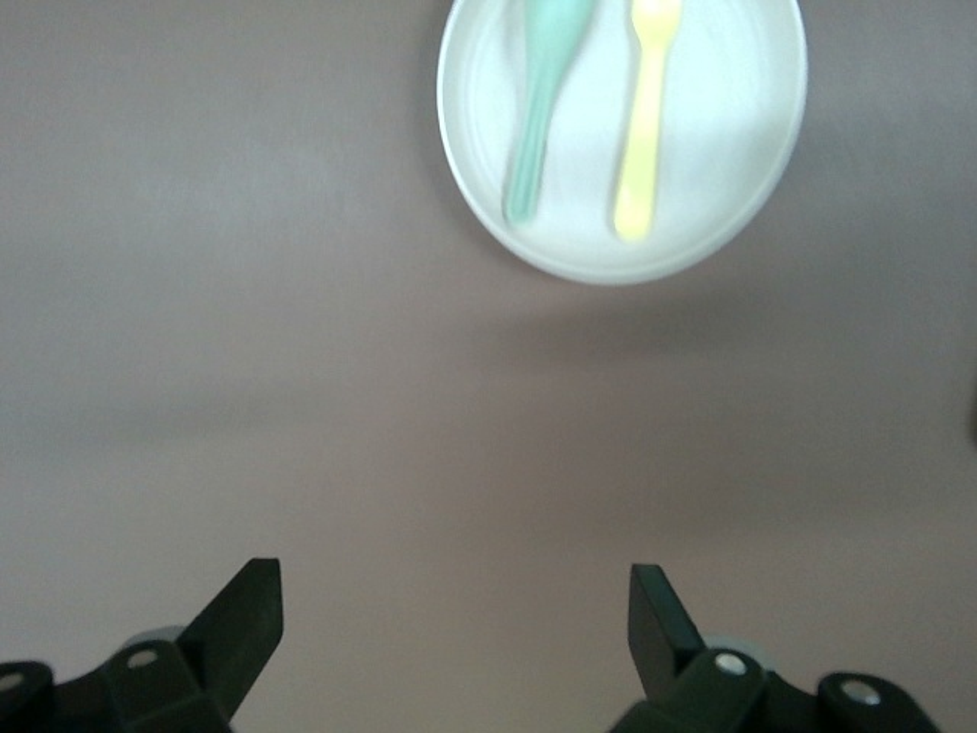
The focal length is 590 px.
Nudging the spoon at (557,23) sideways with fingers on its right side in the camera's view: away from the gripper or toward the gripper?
Toward the gripper.

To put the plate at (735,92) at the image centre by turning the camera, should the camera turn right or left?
Right.

